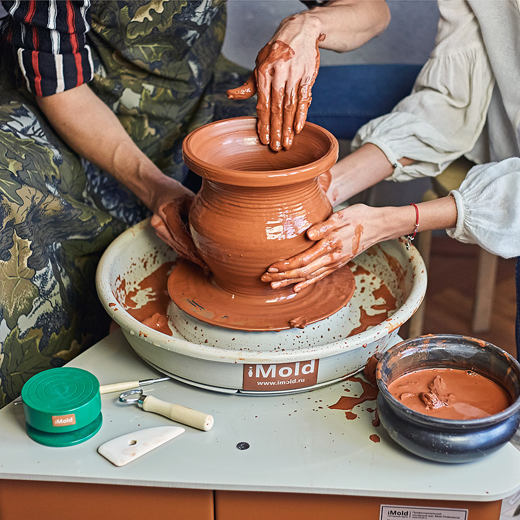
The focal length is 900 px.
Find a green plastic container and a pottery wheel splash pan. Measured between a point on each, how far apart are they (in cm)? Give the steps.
Green plastic container: pixel (62, 406), depth ≈ 118.6 cm
Pottery wheel splash pan: pixel (262, 349), depth ≈ 131.5 cm
Difference in the image plane ≈ 27.3 cm
Depth difference = 131.5 - 118.6 = 12.9 cm
Distance = √(difference in the image plane² + depth difference²) = √(27.3² + 12.9²) = 30.2 cm
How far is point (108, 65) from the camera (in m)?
1.63
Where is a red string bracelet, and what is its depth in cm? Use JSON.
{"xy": [415, 228], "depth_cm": 144.0}
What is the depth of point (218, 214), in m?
1.29
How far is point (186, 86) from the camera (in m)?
1.72
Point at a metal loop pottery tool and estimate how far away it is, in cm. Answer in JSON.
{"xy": [169, 409], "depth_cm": 124.2}
